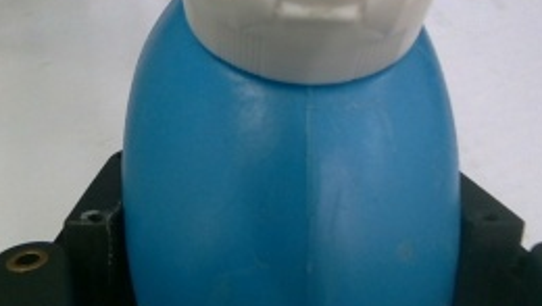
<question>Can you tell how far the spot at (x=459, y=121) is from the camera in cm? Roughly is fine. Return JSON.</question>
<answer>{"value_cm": 31}</answer>
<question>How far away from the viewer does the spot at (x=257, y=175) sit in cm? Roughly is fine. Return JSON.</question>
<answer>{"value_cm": 6}</answer>
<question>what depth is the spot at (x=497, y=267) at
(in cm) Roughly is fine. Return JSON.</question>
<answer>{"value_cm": 8}</answer>
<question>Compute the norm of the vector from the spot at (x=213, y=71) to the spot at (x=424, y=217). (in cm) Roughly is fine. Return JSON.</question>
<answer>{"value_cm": 4}</answer>
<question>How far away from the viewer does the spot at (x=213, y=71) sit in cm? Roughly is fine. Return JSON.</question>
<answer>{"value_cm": 7}</answer>
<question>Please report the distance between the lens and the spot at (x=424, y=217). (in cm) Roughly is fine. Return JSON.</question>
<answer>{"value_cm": 7}</answer>
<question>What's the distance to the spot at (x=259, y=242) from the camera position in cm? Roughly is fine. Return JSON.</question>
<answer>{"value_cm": 7}</answer>
